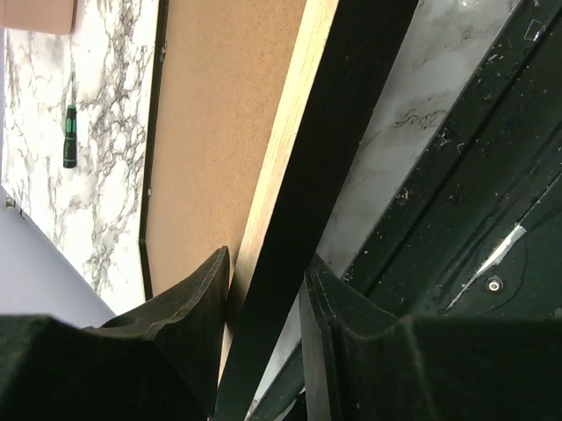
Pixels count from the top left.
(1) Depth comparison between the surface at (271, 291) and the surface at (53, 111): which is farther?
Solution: surface at (53, 111)
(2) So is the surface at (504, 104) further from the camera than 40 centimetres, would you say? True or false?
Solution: false
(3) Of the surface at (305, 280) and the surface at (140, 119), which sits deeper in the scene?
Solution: surface at (140, 119)
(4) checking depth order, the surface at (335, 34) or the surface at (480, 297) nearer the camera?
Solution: surface at (335, 34)
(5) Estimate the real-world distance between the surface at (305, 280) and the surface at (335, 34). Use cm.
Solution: 7.4
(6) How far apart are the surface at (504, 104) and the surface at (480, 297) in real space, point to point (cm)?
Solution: 15.2
